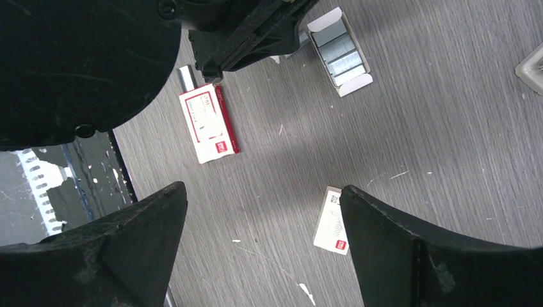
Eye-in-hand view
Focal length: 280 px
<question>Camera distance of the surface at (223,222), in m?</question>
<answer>0.287</answer>
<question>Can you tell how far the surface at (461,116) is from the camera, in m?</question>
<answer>0.230</answer>
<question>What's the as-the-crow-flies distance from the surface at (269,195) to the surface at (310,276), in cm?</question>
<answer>9.2</answer>
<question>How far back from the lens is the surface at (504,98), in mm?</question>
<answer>222</answer>
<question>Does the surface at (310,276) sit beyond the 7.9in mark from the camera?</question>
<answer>yes</answer>
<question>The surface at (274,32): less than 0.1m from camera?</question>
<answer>no</answer>
